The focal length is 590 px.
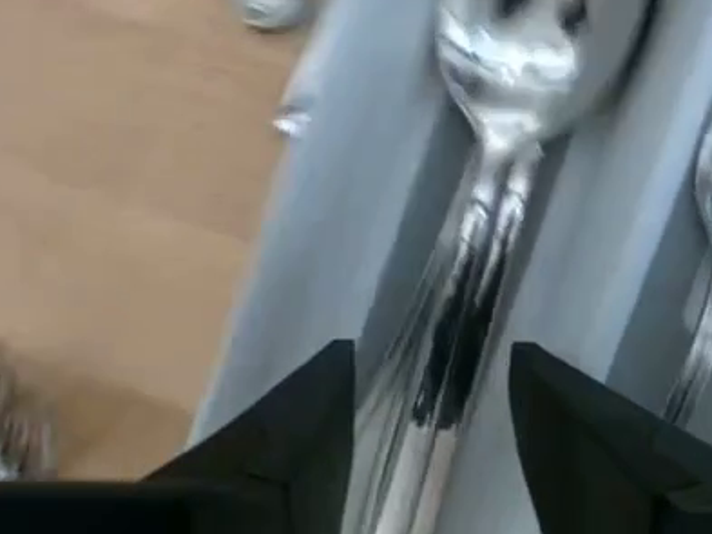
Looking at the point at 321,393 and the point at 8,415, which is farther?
the point at 8,415

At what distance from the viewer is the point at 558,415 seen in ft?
0.269

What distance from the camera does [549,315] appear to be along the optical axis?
0.126 m

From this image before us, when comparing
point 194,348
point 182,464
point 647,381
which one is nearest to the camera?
point 182,464

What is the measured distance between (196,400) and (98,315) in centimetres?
3.5

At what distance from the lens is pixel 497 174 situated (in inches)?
5.13

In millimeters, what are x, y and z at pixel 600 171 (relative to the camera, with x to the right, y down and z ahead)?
(53, -21, 125)

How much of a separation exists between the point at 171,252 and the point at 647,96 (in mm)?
120

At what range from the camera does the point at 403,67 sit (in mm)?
123

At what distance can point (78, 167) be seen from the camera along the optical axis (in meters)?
0.162

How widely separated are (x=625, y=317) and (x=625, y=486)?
0.170 ft

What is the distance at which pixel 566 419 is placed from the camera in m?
0.079

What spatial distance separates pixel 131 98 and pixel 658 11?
130 mm

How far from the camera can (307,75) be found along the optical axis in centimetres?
15.2

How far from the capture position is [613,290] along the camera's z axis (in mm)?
109

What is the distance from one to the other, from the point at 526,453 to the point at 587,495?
21mm

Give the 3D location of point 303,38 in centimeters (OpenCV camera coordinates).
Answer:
(-1.4, -6.0, 15.3)

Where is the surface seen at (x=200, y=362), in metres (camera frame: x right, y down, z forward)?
(-0.041, 0.025, 0.156)

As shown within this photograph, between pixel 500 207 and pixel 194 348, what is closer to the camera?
pixel 500 207

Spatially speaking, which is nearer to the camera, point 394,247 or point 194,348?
point 394,247

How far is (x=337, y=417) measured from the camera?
79 millimetres

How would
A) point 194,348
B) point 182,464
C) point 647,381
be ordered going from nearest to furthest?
point 182,464
point 647,381
point 194,348

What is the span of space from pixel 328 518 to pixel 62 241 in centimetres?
12.1
